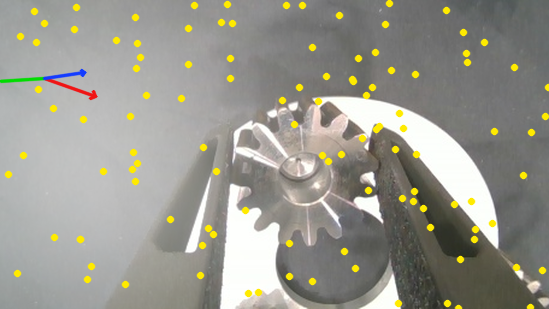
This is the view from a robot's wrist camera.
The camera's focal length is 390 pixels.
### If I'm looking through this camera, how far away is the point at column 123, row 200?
around 16.6 cm

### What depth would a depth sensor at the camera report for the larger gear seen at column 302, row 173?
around 11.5 cm

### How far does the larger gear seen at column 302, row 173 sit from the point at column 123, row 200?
around 9.0 cm

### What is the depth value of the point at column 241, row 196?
around 11.6 cm

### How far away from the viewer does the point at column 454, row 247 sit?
around 8.6 cm

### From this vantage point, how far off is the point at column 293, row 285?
around 17.7 cm

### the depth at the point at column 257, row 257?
around 16.8 cm

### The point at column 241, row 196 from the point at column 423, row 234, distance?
around 5.3 cm

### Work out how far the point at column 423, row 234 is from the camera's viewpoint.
around 8.4 cm

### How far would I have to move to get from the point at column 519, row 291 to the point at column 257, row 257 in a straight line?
around 11.2 cm

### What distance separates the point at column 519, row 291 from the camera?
around 7.0 cm

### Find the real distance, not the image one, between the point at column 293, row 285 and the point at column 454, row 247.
around 10.3 cm

